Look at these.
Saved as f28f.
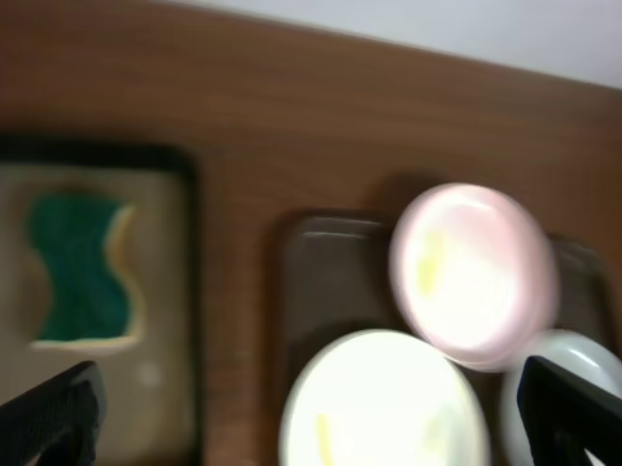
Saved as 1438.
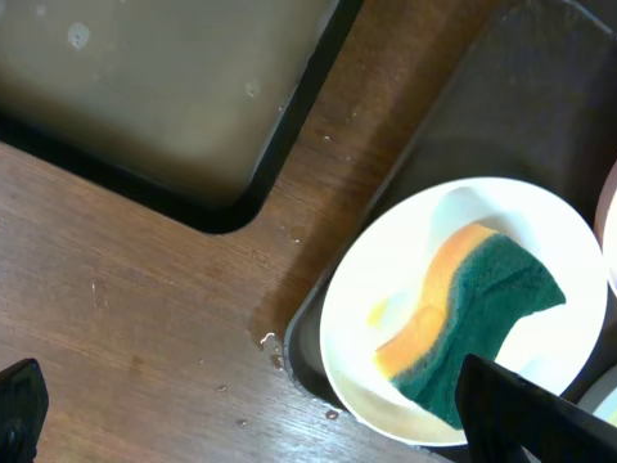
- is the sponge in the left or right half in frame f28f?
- left
